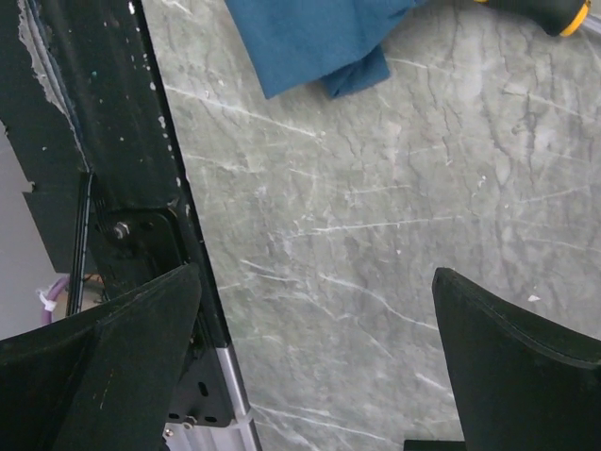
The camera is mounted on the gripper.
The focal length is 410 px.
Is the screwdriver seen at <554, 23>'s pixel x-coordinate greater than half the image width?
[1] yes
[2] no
[1] yes
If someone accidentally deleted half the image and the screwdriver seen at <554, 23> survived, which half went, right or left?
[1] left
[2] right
[1] left
